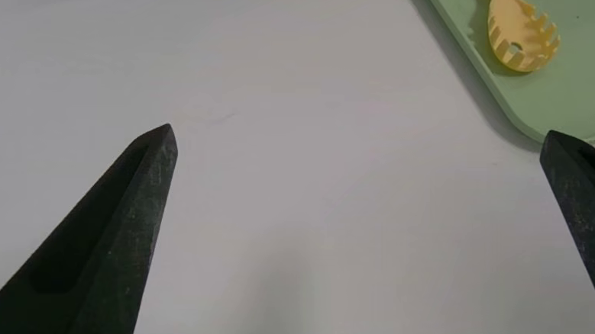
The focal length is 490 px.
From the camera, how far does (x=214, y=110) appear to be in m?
0.29

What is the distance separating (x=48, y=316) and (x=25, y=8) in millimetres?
323

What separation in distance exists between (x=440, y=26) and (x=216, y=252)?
19.7 cm

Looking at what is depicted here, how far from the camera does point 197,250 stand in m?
0.25

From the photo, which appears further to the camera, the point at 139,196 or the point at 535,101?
the point at 535,101

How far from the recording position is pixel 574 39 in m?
0.30

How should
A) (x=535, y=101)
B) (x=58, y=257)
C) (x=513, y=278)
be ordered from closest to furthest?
(x=58, y=257), (x=513, y=278), (x=535, y=101)

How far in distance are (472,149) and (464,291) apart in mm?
80

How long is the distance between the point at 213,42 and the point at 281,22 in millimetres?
45

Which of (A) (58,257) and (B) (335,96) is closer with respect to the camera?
(A) (58,257)

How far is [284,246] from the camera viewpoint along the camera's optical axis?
0.25m

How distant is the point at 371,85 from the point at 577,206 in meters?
0.20

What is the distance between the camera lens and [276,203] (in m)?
0.26

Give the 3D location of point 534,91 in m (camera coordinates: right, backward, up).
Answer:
(0.139, -0.281, 0.045)

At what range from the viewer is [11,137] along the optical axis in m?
0.28

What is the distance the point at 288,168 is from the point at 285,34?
95 mm

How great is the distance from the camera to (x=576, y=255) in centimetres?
23.9

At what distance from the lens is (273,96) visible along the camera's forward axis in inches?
11.41

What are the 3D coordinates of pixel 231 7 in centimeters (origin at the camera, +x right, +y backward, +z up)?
(-4.3, -32.4, 10.5)

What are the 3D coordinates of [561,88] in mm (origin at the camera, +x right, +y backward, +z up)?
(156, -282, 47)

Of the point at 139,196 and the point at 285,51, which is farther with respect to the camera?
the point at 285,51

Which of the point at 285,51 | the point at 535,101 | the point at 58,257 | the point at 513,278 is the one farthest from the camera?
the point at 285,51

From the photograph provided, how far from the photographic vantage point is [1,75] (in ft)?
1.00
